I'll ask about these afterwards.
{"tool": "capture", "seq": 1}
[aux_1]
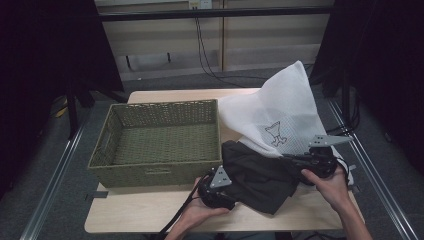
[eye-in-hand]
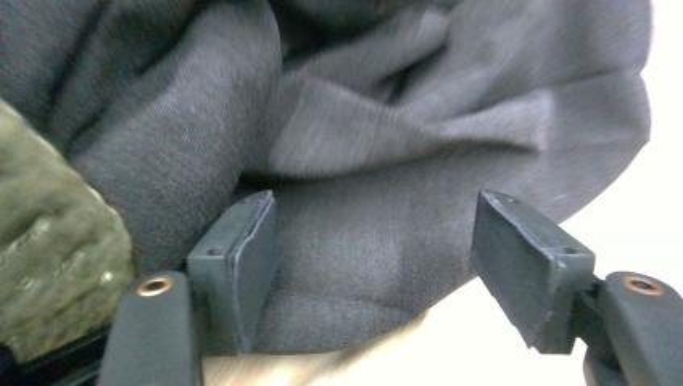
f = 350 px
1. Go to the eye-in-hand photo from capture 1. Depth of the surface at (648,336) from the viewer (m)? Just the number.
0.051
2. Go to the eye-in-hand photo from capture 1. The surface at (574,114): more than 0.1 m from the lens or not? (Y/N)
Y
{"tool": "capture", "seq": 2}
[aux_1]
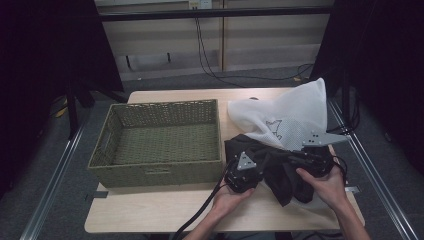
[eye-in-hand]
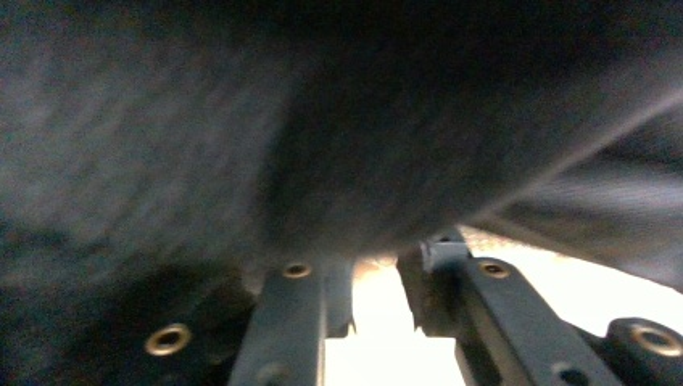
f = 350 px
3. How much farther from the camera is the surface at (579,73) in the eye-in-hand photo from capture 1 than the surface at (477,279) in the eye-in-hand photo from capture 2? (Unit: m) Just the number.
0.110
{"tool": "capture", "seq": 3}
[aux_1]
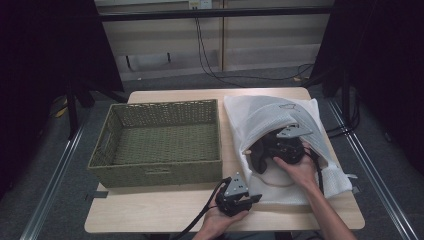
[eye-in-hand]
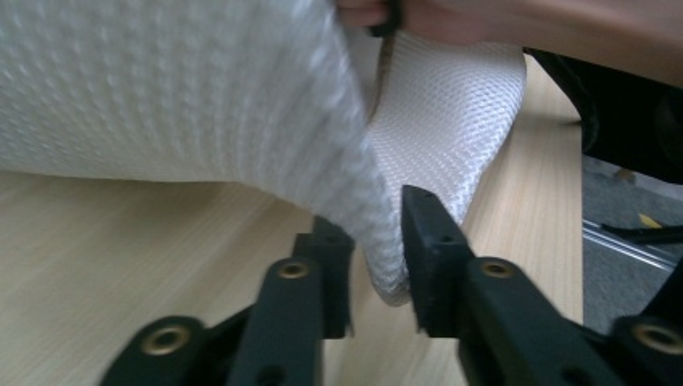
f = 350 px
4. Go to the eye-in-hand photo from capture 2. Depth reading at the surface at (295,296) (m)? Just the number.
0.065
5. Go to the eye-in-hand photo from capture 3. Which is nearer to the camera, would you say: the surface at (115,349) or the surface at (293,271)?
surface at (293,271)
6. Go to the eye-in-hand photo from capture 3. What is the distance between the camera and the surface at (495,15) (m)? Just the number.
0.171
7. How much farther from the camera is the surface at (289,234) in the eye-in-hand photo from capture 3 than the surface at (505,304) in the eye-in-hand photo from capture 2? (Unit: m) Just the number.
0.084
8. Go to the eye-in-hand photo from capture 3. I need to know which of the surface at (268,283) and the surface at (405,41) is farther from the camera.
surface at (405,41)
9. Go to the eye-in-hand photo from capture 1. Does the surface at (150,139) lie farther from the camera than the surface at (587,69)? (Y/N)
N
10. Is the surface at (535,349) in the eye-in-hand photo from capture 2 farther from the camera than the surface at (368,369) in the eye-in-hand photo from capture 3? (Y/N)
N
